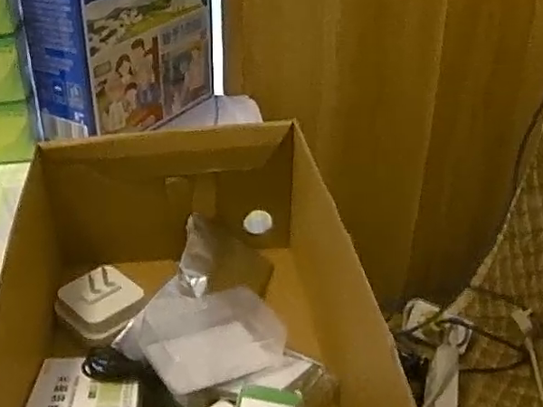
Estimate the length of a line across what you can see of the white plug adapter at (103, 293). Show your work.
Physical size ≈ 6.2 cm
Opposite edges: (71, 330), (122, 273)
Size in the image = sqrt((122 - 71)^2 + (330 - 273)^2) = 76 px
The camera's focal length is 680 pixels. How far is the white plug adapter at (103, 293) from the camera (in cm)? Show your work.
Distance = focal length * physical size / size in the image = 680 * 6.2 / 76 = 55.5 cm
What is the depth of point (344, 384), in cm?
43.8
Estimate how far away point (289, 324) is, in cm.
53.7
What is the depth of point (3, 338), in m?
0.384
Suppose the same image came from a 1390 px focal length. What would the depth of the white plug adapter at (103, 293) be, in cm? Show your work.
Distance = focal length * physical size / size in the image = 1390 * 6.2 / 76 = 113.4 cm
